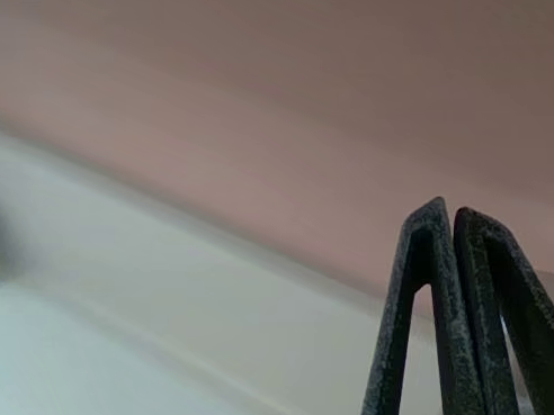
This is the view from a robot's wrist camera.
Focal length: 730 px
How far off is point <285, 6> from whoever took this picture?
About 0.288 m.
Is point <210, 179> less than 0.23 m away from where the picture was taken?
No.
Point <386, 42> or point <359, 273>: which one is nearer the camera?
Point <386, 42>.
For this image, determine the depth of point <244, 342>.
About 0.357 m.
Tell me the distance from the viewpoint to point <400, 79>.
About 0.268 m.
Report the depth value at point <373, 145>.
About 0.287 m.
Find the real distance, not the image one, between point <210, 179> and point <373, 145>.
About 0.093 m.
